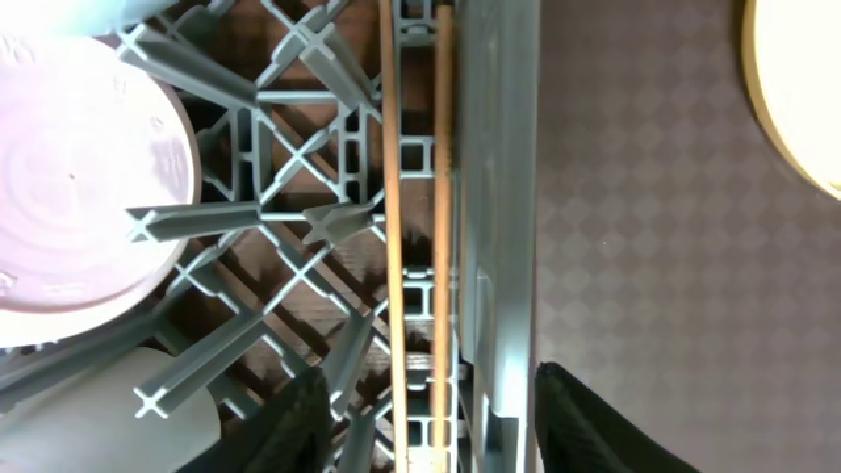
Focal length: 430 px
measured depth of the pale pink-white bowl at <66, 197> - 5 in
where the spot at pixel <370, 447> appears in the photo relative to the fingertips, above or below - Below
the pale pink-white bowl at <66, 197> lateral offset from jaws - Left by 4 in
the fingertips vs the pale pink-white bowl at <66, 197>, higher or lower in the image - Lower
